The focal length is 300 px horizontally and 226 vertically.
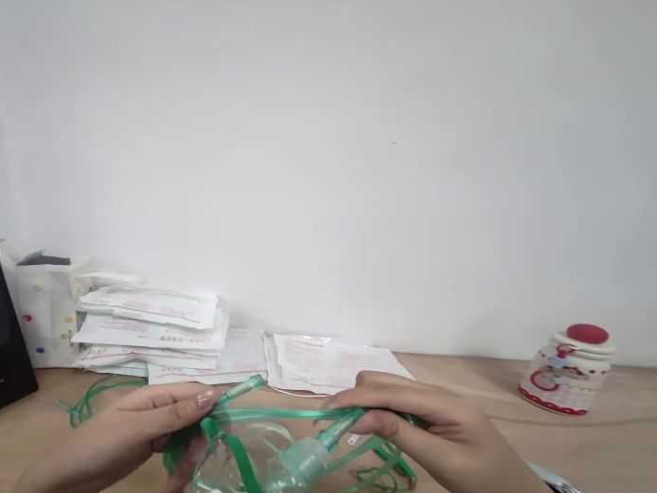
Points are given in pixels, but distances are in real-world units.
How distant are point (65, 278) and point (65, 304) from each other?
0.062 m

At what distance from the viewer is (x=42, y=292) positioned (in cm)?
37.0

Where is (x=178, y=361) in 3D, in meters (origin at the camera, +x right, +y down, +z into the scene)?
(-0.242, 0.261, 0.451)

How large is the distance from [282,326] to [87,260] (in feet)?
1.453

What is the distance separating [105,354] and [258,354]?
0.282 meters

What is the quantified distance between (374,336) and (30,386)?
0.687 meters

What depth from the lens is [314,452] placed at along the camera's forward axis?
0.161m

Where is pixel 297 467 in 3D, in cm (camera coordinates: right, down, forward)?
(-1.5, 15.0, 15.4)

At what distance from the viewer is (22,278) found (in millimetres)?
351

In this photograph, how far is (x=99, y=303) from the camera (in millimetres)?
408

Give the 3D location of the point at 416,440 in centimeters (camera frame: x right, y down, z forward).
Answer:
(4.5, 14.4, 19.3)

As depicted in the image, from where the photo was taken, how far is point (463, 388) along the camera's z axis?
0.647 metres

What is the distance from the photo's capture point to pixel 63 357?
399mm

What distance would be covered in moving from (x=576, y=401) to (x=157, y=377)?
0.656 meters

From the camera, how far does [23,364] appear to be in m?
0.318

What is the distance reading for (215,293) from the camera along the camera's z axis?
1.922 feet

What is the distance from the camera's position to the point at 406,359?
0.718 metres
